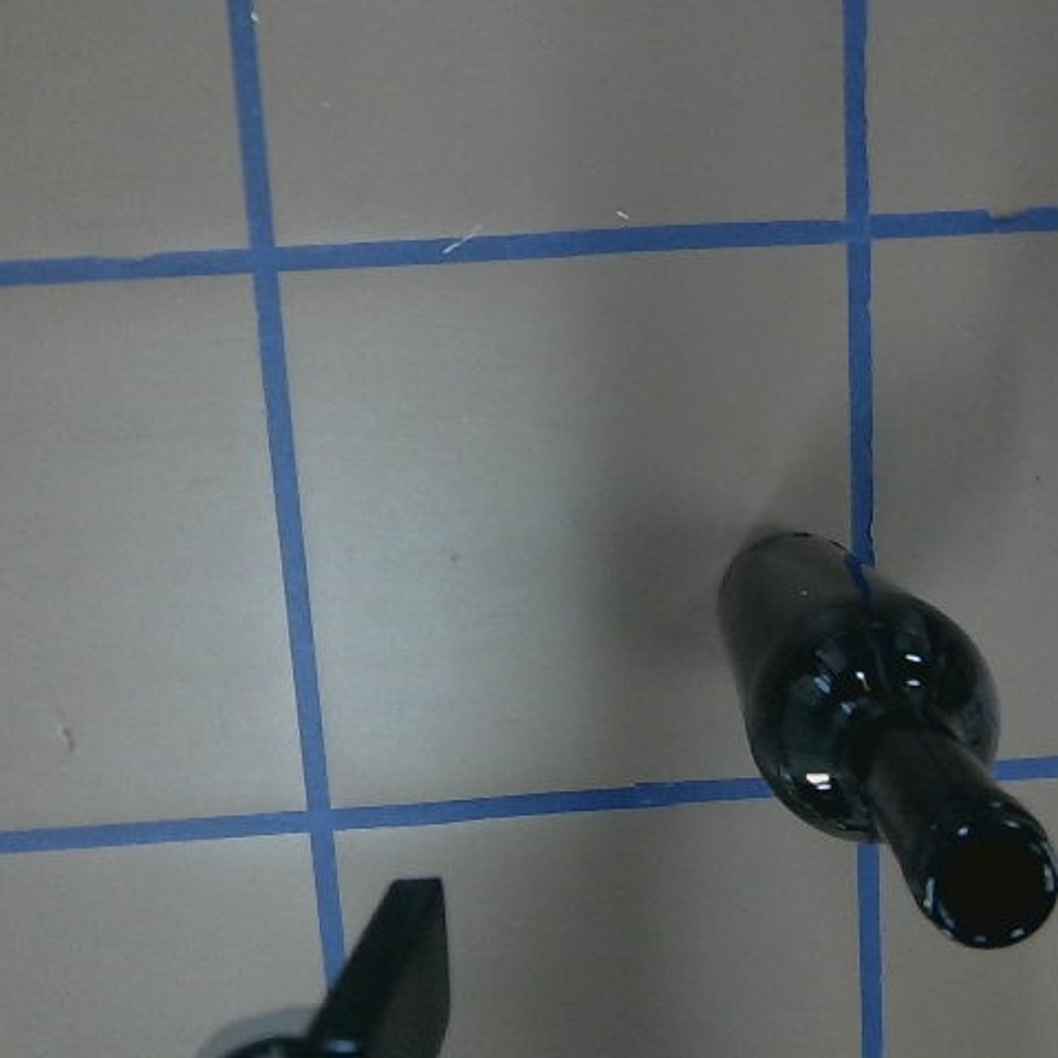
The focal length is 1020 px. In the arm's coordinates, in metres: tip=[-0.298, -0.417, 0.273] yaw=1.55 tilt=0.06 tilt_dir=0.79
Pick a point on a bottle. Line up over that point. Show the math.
Bottle: at (869, 699)
Spot straight below the gripper: (674, 572)
Gap right in the image ≈ 0.044 m
Gap up in the image ≈ -0.004 m
Image right, in the arm's axes = (cos(yaw), sin(yaw)) = (cos(1.55), sin(1.55)) = (0.021, 1.000)
Image up, in the arm's axes = (-sin(yaw), cos(yaw)) = (-1.000, 0.021)
Move = gap right * image right + gap up * image up = 0.044 * (0.021, 1.000) + (-0.004) * (-1.000, 0.021) = (0.005, 0.044) m
New position = tip + move = (-0.298, -0.417) + (0.005, 0.044) = (-0.293, -0.373) m
Distance to move = sqrt(0.005^2 + 0.044^2) = 0.044 m
Lined up before the move (within 0.02 m)? 0.044 >= 0.02, so no
